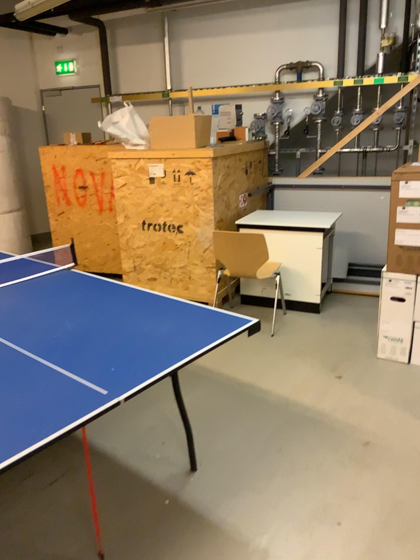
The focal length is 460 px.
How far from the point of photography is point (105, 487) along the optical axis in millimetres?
2072

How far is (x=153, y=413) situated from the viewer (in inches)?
104

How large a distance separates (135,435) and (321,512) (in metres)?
1.01

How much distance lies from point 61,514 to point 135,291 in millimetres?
1040

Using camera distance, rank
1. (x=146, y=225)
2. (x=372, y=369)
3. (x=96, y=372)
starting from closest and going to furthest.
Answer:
(x=96, y=372)
(x=372, y=369)
(x=146, y=225)

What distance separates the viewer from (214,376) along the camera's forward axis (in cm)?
301

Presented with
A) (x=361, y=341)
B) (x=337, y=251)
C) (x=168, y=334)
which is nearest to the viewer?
(x=168, y=334)

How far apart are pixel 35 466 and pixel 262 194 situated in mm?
3286

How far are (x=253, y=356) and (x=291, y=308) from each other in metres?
0.95

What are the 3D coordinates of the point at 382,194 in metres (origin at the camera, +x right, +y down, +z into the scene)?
(1.73, -0.79, 4.62)

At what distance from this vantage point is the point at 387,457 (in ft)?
7.23

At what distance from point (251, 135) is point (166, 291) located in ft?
6.05

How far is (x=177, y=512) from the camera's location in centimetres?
194

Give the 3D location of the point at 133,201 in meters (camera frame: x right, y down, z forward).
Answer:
(-0.67, -0.64, 4.10)

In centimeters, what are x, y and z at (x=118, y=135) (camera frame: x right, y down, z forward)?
(-77, -116, 391)

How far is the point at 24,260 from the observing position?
113 inches

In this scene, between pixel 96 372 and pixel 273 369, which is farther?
pixel 273 369

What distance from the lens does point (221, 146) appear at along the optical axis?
4035 mm

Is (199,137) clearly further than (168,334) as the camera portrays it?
Yes

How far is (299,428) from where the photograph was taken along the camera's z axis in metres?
2.45

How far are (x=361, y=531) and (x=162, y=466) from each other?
2.99 feet

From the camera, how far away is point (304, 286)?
3.88m

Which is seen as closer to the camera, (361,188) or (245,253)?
(245,253)
